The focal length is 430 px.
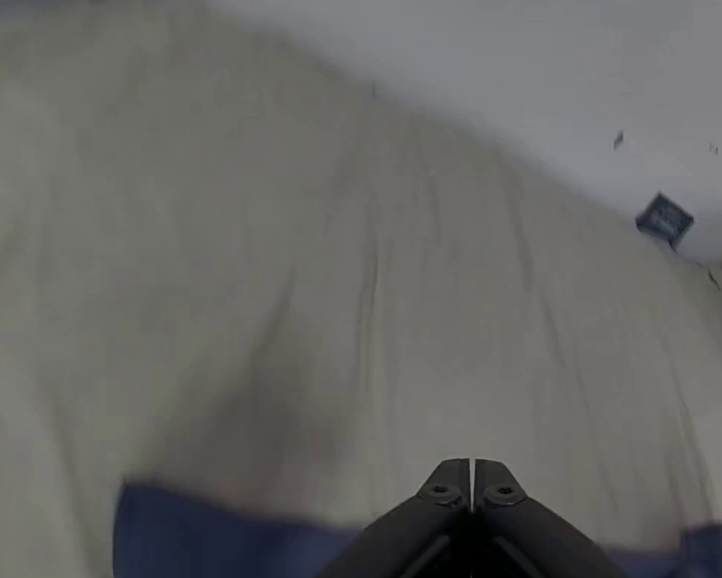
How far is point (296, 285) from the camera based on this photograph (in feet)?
1.309

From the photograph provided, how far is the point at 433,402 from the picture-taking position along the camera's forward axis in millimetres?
366

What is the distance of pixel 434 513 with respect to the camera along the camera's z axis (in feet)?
0.268

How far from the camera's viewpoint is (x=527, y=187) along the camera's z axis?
825mm

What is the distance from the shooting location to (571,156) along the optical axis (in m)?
1.031

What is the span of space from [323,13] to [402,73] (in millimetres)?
265

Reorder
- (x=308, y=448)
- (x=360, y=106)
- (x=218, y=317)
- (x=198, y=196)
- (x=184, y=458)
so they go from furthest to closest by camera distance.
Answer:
(x=360, y=106), (x=198, y=196), (x=218, y=317), (x=308, y=448), (x=184, y=458)

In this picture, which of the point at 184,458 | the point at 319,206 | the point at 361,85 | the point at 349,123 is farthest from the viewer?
the point at 361,85

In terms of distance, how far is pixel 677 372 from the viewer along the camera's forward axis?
1.814ft

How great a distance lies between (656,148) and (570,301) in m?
0.754

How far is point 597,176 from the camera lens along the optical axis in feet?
3.423

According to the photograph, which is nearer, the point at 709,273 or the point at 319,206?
the point at 319,206

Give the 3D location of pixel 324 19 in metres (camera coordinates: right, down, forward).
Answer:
(-0.131, -0.683, 0.966)

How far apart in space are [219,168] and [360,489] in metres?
0.368

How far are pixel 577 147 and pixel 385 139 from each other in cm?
63.5

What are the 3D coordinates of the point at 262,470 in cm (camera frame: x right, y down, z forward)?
(-7.3, 12.2, 27.7)

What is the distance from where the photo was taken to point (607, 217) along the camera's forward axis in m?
0.931

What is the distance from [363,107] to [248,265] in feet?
1.650

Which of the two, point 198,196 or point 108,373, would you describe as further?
point 198,196

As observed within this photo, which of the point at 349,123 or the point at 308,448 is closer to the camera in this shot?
the point at 308,448

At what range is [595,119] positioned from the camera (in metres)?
0.946

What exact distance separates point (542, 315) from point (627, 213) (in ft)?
2.742

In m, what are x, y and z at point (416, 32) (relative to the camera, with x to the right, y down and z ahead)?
(0.105, -0.637, 0.936)
